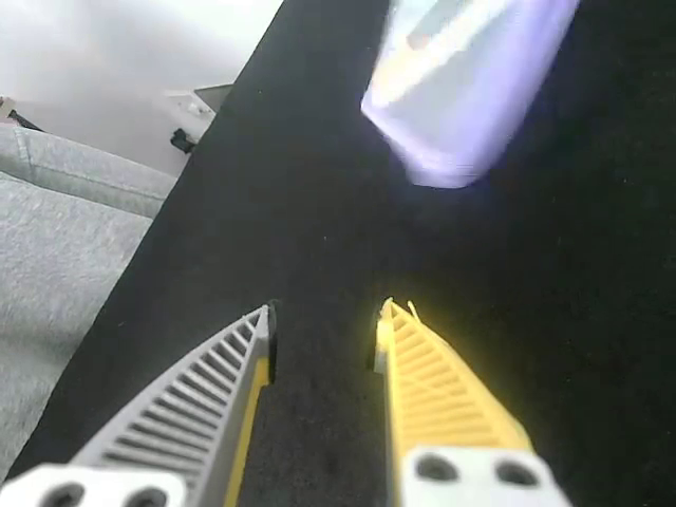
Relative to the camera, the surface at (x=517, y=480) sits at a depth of 7.4 cm.
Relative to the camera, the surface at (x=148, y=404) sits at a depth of 8.8 cm.
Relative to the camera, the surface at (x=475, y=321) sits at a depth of 24.0 cm.
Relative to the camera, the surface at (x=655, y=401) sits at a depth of 17.9 cm.
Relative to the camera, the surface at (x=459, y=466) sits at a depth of 7.5 cm.
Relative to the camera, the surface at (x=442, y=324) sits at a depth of 25.1 cm.
